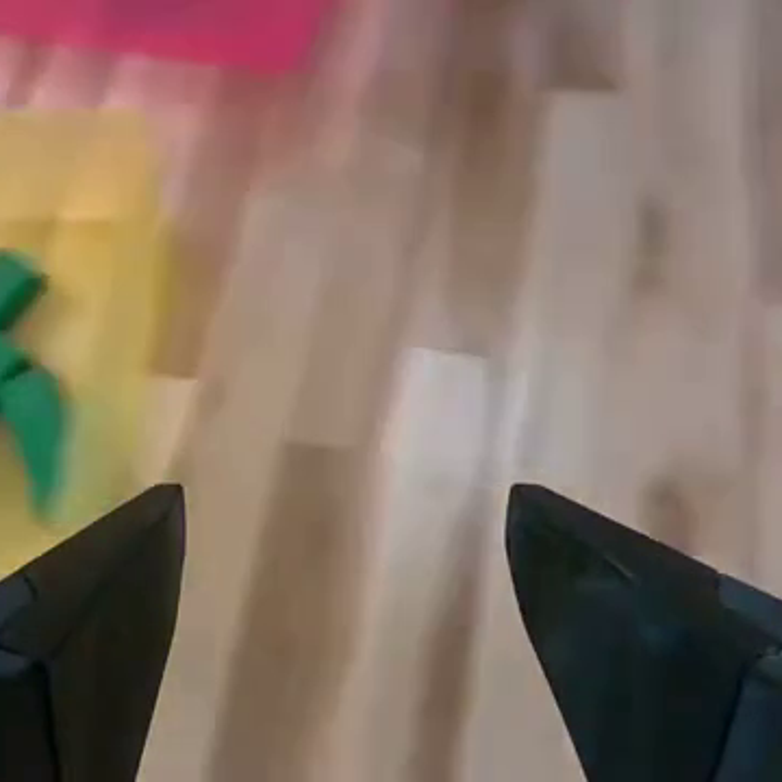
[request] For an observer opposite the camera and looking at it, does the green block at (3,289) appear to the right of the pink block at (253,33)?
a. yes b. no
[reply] a. yes
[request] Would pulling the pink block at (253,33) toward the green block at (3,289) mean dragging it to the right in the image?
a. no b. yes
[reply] a. no
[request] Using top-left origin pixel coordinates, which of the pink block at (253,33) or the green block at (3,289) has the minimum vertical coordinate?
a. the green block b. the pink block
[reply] b. the pink block
